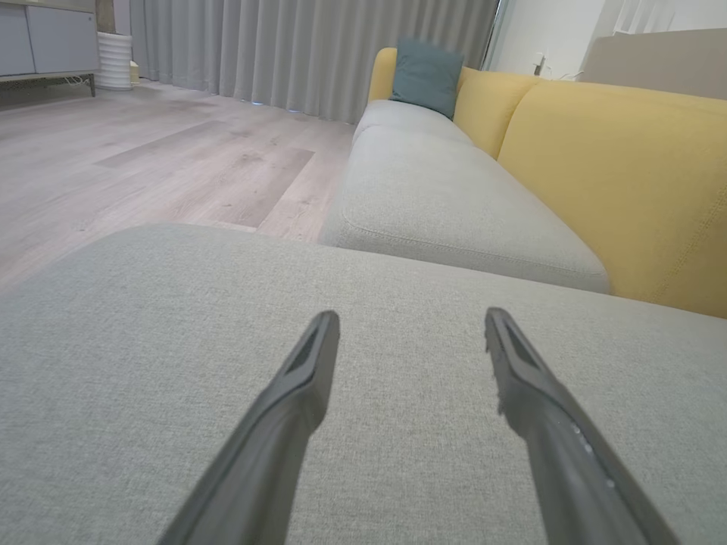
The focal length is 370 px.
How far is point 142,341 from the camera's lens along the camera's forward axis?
0.280 m

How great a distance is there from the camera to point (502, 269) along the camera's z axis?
63.9cm

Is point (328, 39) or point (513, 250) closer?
point (513, 250)

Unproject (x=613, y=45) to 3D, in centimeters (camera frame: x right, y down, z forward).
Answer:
(100.1, -92.0, 138.0)

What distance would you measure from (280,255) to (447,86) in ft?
8.477

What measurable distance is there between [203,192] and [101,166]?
0.443m

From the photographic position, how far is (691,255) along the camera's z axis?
0.571 m

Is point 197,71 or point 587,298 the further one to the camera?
point 197,71

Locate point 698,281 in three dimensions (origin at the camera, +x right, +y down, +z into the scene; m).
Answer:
(0.593, 0.014, 0.578)

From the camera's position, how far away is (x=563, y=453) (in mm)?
60

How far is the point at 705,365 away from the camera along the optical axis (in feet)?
1.110

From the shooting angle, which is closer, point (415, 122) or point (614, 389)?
point (614, 389)

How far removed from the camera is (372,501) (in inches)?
7.73

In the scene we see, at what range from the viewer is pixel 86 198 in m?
1.323

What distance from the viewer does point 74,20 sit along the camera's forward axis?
7.713ft

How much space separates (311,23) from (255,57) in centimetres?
57.5

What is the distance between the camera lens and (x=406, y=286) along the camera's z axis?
15.68 inches

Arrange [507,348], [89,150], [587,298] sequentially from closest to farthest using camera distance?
[507,348], [587,298], [89,150]

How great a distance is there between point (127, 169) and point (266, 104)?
230.9 cm

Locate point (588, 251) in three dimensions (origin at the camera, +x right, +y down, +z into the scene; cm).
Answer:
(46.4, -4.4, 71.3)

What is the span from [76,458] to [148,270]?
0.197m

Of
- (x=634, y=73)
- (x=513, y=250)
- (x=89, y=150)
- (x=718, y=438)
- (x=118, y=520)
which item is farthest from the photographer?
(x=89, y=150)

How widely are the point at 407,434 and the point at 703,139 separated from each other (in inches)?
28.91
